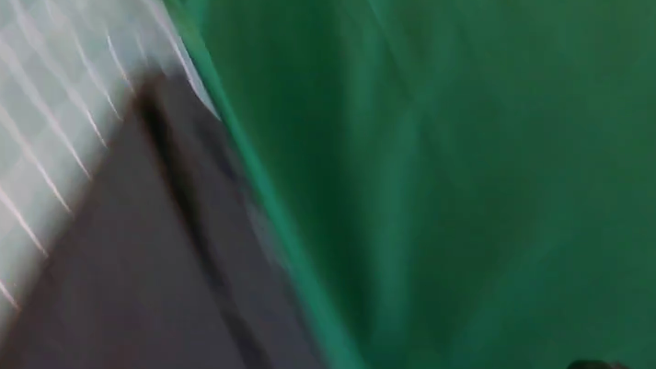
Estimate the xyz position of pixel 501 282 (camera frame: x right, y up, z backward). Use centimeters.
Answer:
(13.8, -7.8, -65.7)

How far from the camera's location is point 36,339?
32.1cm

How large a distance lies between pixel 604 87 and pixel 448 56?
0.11m

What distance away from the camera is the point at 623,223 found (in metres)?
0.63

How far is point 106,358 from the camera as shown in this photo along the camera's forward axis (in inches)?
14.38

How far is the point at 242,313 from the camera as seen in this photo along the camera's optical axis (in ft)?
1.74

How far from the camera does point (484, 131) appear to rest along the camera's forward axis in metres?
0.62

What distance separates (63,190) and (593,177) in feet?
1.31

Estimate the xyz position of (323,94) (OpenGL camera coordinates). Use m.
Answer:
(-0.003, 0.066, -0.610)

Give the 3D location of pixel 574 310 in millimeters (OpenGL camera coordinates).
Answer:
(197, -101, -662)

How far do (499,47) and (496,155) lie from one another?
0.08 meters

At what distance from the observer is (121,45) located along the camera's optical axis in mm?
514

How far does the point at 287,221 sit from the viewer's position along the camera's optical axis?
0.66 m

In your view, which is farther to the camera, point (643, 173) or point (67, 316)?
point (643, 173)

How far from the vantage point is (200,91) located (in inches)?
23.38

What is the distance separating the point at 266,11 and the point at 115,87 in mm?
155

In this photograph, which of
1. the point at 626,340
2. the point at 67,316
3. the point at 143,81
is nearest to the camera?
the point at 67,316

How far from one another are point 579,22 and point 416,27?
0.373ft

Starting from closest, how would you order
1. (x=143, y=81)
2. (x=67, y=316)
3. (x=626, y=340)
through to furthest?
(x=67, y=316)
(x=143, y=81)
(x=626, y=340)

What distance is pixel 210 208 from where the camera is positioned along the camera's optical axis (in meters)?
0.53

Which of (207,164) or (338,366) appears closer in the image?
(207,164)
